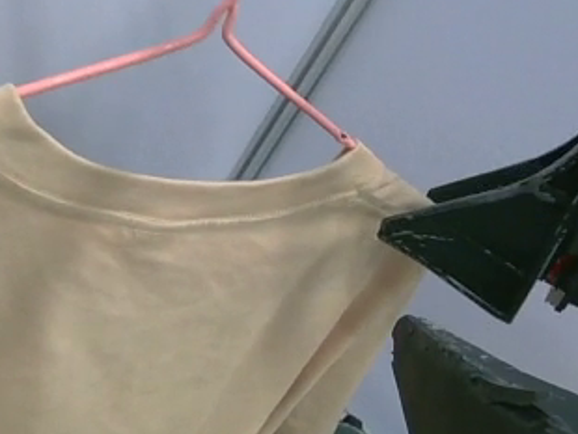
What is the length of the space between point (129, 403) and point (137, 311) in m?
0.077

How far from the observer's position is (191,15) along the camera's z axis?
0.767 metres

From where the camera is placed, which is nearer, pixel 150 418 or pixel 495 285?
pixel 495 285

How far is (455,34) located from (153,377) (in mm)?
607

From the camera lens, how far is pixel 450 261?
373 mm

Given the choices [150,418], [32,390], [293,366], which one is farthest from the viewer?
[293,366]

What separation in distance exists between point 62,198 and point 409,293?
0.262 meters

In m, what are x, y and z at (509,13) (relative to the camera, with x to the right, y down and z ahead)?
(0.235, -0.218, 0.824)

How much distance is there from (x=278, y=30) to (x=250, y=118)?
0.444 feet

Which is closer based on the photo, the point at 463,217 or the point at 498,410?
the point at 498,410

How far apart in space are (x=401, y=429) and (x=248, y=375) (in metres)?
0.530

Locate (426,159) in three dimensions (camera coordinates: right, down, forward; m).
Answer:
(0.160, -0.068, 0.892)

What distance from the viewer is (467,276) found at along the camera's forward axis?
37.0 cm

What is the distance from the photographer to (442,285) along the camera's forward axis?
0.890 meters

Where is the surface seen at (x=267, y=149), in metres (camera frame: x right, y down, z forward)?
(-0.032, -0.092, 1.016)

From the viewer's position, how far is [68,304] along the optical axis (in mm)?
326

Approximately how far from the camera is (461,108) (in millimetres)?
863

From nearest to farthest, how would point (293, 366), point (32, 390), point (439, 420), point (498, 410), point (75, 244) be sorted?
1. point (498, 410)
2. point (439, 420)
3. point (75, 244)
4. point (32, 390)
5. point (293, 366)

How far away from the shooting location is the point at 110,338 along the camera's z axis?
35.8 centimetres

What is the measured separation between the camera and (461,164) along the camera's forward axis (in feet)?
2.846

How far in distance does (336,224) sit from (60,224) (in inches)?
6.02

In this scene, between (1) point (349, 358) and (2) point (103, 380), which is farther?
(1) point (349, 358)

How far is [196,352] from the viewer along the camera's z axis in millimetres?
406
